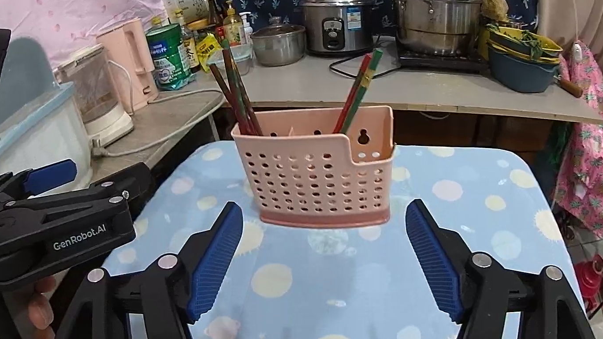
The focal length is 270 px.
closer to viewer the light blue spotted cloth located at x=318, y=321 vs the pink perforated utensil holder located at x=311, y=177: light blue spotted cloth
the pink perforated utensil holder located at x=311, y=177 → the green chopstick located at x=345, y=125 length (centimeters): 7
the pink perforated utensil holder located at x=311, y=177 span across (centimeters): 18
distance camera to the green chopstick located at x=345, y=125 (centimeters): 33
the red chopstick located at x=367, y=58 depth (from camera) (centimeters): 30
